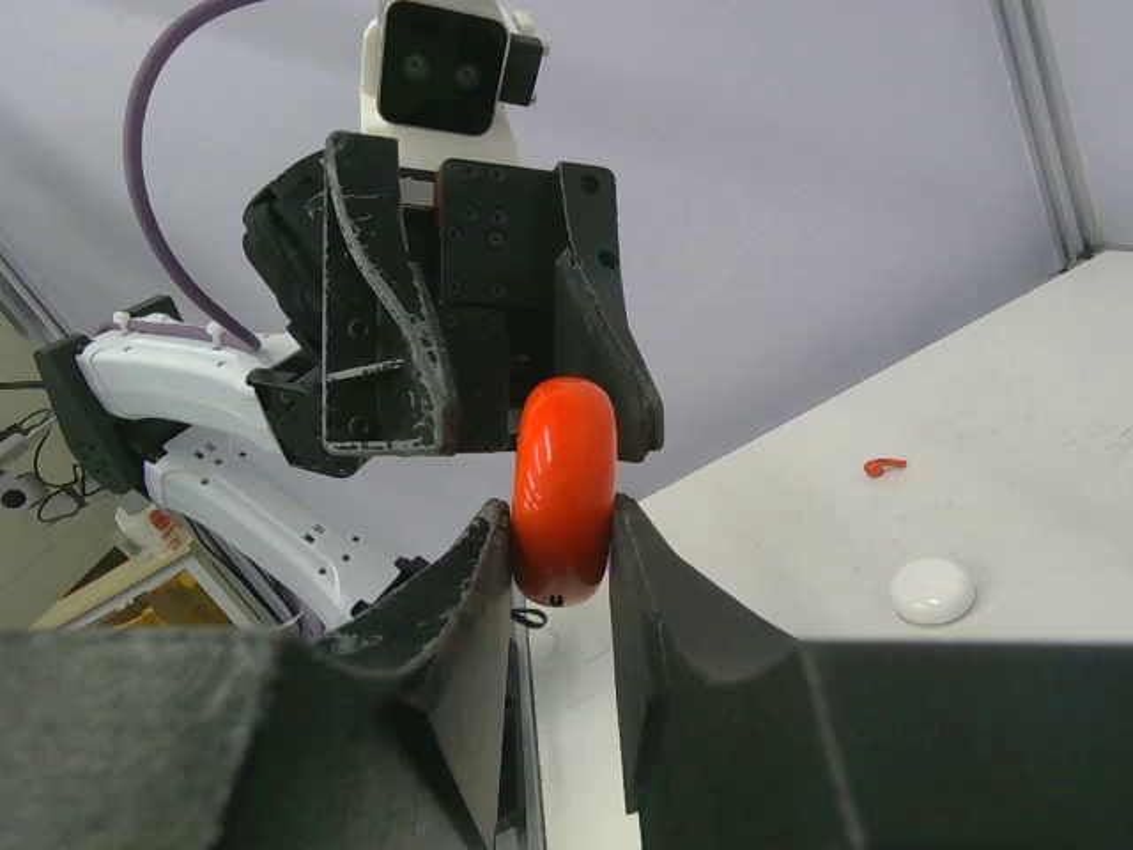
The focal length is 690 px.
Q: How long does the red case measure from end to end (mm)? Roughly is fine. Just the number.
A: 44
Q: What would you say the width of the red case is (mm)? Roughly is fine. Just the number.
A: 20
Q: Which is the more faraway one, the red case or the red earbud?
A: red earbud
Q: What distance is the white puck from the camera at (mm)? Roughly is fine. Just the number.
A: 423
